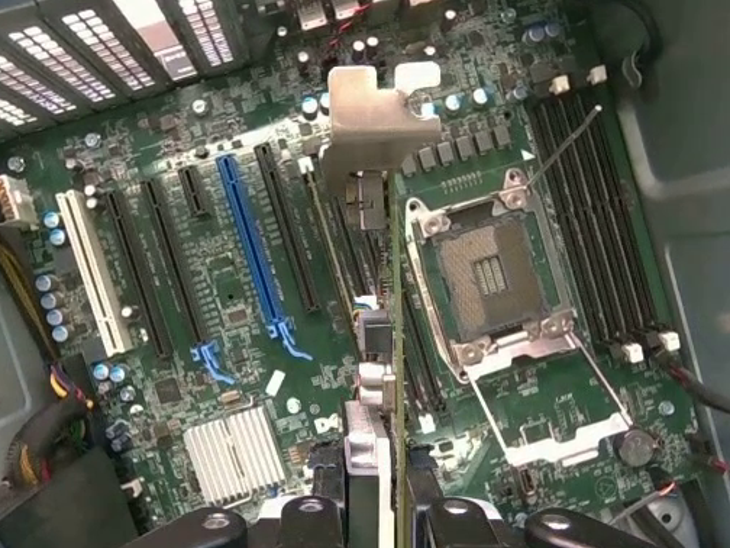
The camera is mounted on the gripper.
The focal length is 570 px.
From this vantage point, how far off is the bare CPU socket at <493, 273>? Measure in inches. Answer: About 12.1 inches
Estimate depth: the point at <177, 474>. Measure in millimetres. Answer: About 295 millimetres
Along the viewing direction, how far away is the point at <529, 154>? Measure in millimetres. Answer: About 311 millimetres
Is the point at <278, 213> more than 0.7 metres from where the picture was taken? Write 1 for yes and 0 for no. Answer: 0
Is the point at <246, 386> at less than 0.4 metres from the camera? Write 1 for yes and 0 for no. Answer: 1
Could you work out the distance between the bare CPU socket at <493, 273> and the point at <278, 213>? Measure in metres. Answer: About 0.118 metres
